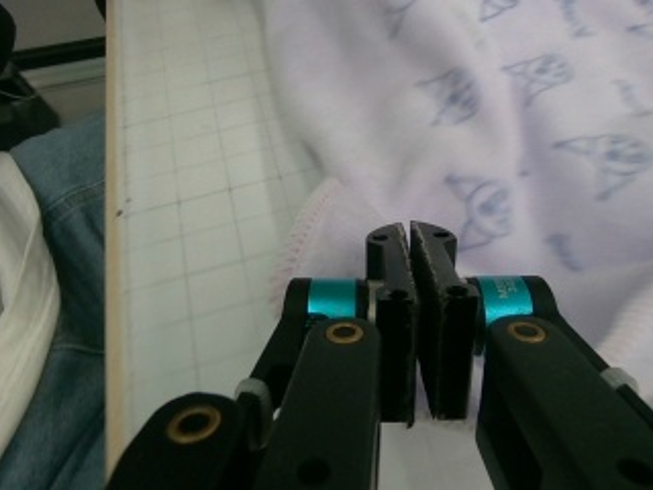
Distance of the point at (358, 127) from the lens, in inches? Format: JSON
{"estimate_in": 8.3}
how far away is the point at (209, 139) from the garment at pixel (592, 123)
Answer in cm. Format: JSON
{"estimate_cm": 19.2}
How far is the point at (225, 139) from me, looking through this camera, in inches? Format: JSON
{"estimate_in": 8.9}
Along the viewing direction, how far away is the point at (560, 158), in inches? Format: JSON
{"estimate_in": 7.9}
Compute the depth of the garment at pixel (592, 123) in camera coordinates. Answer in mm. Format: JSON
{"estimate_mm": 210}
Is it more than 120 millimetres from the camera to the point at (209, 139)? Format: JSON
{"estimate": true}
